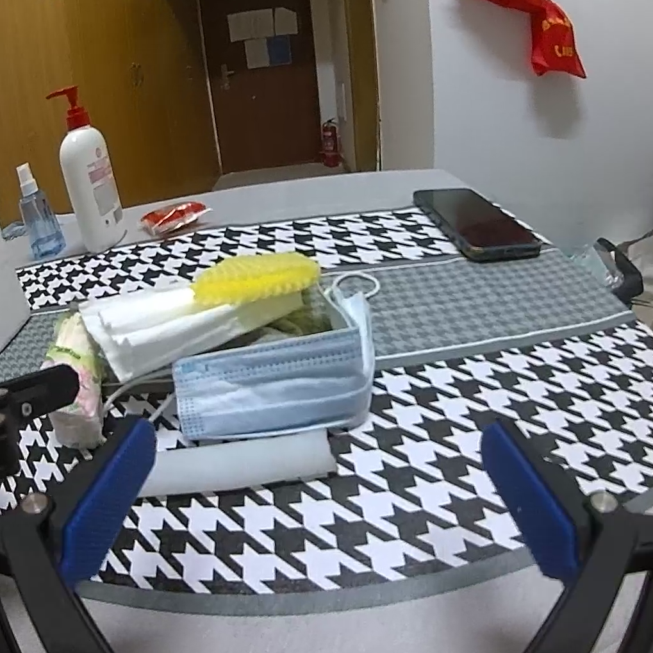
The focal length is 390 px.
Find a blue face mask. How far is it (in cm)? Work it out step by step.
Location: (272, 388)
Edge pixels: (172, 369), (374, 348)
Size in the image = √((374 - 172)² + (369 - 348)²) = 203 px
Physical size ≈ 9.6 cm
Depth = focal length × physical size / size in the image = 390 × 9.6 / 203 = 18.4 cm
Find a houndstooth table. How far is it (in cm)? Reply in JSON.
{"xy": [540, 381], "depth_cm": 19.0}
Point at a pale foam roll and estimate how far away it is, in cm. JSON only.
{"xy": [240, 463], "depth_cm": 15.6}
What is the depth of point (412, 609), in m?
0.105
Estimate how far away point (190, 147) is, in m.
2.688
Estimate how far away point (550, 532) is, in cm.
6.2
